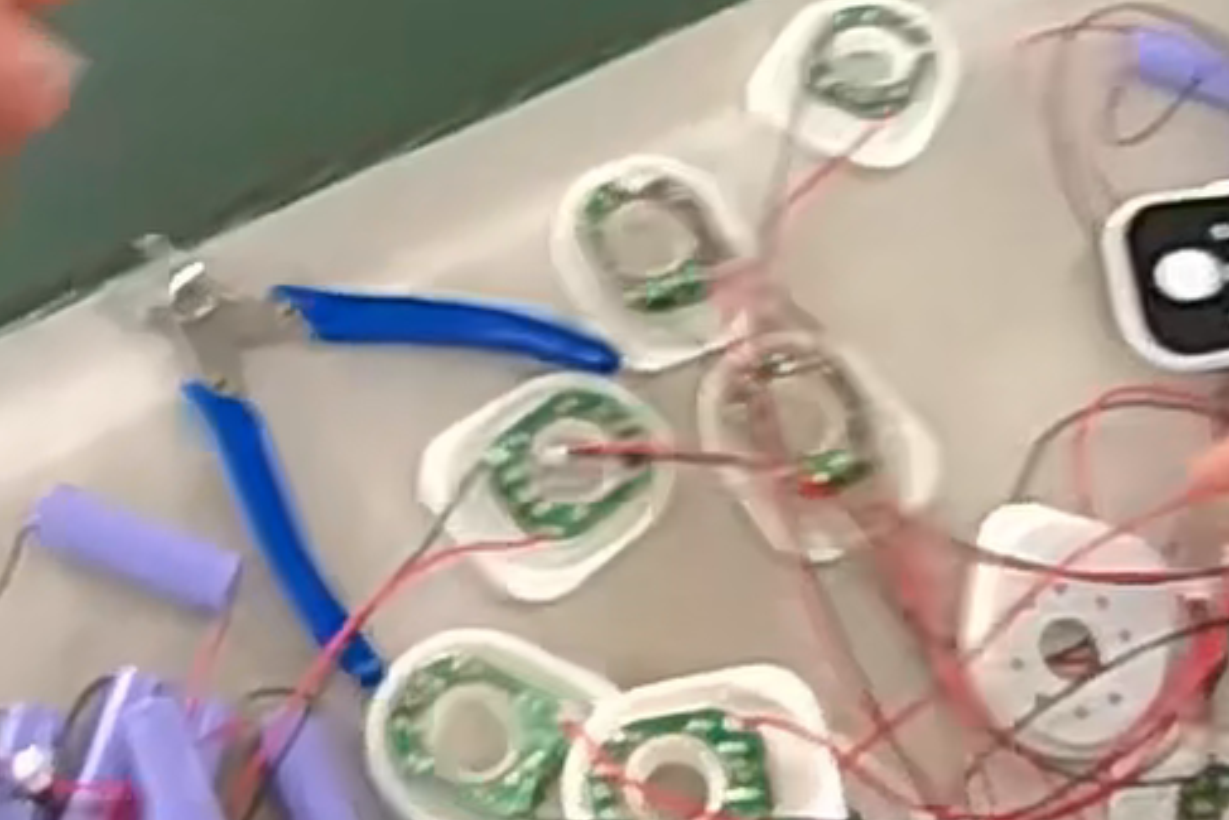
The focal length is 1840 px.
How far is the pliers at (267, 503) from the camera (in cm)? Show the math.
Edges: (142, 240), (373, 686)
Real size parallel to the image plane ≈ 12.5 cm
Size in the image = √((373 - 142)² + (686 - 240)²) = 502 px
Distance = focal length · real size / size in the image = 1840 · 12.5 / 502 = 45.8 cm
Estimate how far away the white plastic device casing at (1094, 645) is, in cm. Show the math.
Edges: (1108, 524), (1020, 743)
Real size parallel to the image plane ≈ 5.5 cm
Size in the image = √((1108 - 1020)² + (743 - 524)²) = 236 px
Distance = focal length · real size / size in the image = 1840 · 5.5 / 236 = 42.9 cm
